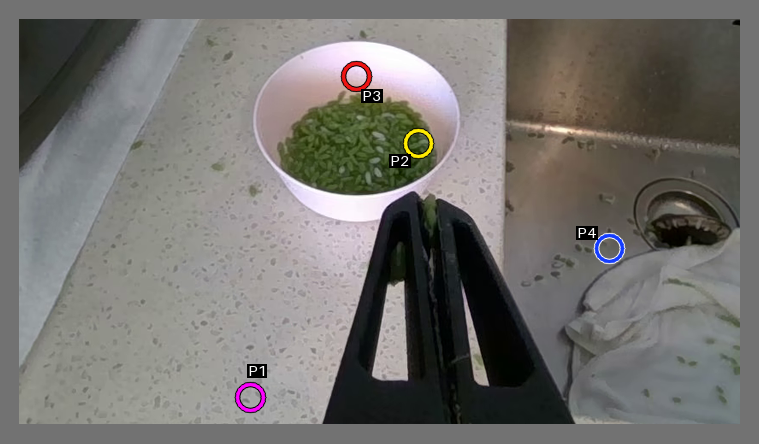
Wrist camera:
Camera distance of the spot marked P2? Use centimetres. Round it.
The z-distance from the camera to the spot marked P2 is 37 cm.
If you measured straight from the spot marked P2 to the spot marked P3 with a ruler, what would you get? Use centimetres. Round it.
Between the spot marked P2 and the spot marked P3, the distance is 6 cm.
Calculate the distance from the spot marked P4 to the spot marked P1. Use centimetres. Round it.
The spot marked P1 lies at a distance from the spot marked P4 of about 42 cm.
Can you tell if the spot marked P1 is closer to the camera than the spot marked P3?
yes
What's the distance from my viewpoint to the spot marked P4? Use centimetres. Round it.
The picture puts the spot marked P4 at a depth of 57 cm.
